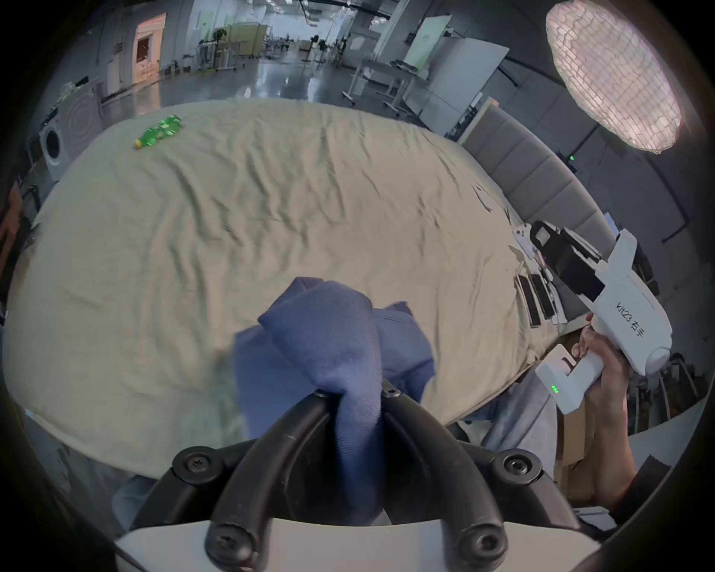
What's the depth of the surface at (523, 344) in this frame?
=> Roughly 40.2 cm from the viewpoint.
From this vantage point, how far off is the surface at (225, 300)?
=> Around 24.3 cm.
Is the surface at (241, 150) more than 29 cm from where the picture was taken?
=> yes
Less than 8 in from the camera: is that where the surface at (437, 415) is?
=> no
